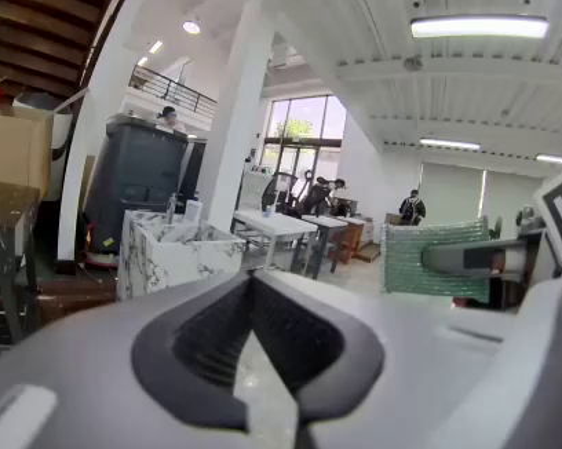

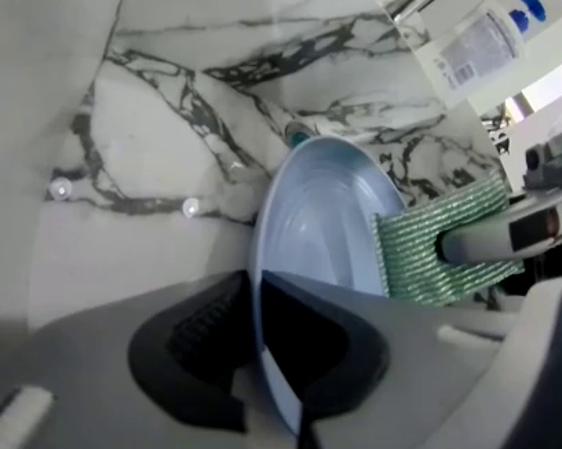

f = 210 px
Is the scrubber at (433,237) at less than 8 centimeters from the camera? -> No.
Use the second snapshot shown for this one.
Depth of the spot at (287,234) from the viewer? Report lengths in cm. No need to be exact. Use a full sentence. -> The scene depth at the spot at (287,234) is 14 centimeters.
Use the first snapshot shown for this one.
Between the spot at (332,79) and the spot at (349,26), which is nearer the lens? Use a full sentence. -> Measured from the camera, the closer of the spot at (349,26) and the spot at (332,79) is the spot at (349,26).
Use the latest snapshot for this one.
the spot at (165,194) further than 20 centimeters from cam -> No.
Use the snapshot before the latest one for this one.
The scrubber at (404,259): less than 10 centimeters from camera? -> No.
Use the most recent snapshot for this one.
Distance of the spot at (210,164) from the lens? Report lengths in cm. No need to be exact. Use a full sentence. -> Measured from the camera, the spot at (210,164) is 12 centimeters away.
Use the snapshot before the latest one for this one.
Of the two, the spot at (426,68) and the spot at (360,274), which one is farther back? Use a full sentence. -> When the spot at (426,68) and the spot at (360,274) are compared by camera distance, the farther is the spot at (360,274).
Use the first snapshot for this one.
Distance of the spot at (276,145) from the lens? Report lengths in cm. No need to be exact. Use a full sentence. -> From where the picture was taken, the spot at (276,145) is about 617 centimeters away.
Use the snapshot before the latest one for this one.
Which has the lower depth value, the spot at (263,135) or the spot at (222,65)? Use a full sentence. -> Between the spot at (263,135) and the spot at (222,65), the one more in the foreground is the spot at (222,65).
